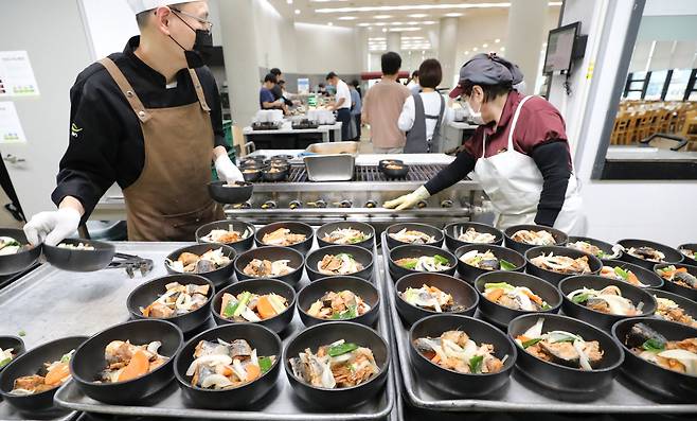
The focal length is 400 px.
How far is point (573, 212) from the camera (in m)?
1.469
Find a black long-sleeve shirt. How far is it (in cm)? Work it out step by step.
Pixel: (119, 125)
Edges: (51, 195), (208, 68)
Apparent size = sqrt((208 - 51)^2 + (195 - 68)^2) = 202 px
Real size ≈ 59.8 cm
Distance = focal length * real size / apparent size = 400 * 59.8 / 202 = 118.4 cm
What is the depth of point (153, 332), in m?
0.780
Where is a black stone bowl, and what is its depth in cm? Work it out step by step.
Pixel: (565, 372)
Edges: (508, 335), (615, 373)
Apparent size = sqrt((615 - 508)^2 + (373 - 335)^2) = 114 px
Real size ≈ 19.2 cm
Distance = focal length * real size / apparent size = 400 * 19.2 / 114 = 67.4 cm
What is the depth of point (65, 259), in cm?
91.4
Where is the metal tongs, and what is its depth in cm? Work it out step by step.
Pixel: (130, 264)
Edges: (111, 261), (152, 267)
Apparent size = sqrt((152 - 111)^2 + (267 - 261)^2) = 41 px
Real size ≈ 10.7 cm
Distance = focal length * real size / apparent size = 400 * 10.7 / 41 = 104.4 cm
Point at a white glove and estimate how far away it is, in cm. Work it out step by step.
Pixel: (52, 226)
Edges: (27, 235), (79, 216)
Apparent size = sqrt((79 - 27)^2 + (235 - 216)^2) = 55 px
Real size ≈ 13.8 cm
Distance = focal length * real size / apparent size = 400 * 13.8 / 55 = 100.4 cm
